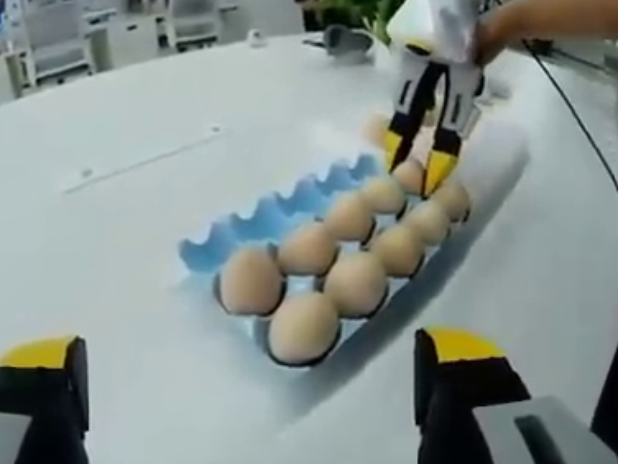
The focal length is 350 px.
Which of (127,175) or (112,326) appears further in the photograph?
(127,175)

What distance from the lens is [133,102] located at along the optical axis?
57.5 centimetres

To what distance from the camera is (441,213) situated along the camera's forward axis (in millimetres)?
278

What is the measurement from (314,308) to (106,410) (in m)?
0.154

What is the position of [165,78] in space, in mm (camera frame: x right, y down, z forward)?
(-325, -350, 695)

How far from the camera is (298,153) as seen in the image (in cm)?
44.9

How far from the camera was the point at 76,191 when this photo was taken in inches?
13.91

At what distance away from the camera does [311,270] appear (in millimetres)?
243

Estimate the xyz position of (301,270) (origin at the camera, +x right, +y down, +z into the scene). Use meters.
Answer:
(-0.005, 0.027, 0.243)

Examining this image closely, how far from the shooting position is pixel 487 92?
661 mm

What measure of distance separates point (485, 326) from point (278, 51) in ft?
2.975

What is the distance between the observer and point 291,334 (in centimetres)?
19.9

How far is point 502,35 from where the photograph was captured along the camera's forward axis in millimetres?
258

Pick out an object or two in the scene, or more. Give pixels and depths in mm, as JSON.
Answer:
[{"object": "round white table", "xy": [36, 252], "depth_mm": 272}, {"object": "blue egg tray", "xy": [250, 229], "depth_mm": 294}]

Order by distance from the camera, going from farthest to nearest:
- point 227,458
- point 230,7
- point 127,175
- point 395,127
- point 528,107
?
point 230,7 → point 528,107 → point 127,175 → point 395,127 → point 227,458

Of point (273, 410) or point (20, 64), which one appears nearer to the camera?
point (273, 410)

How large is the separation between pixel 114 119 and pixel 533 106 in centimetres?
94.1

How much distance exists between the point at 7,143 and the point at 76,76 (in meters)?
2.084
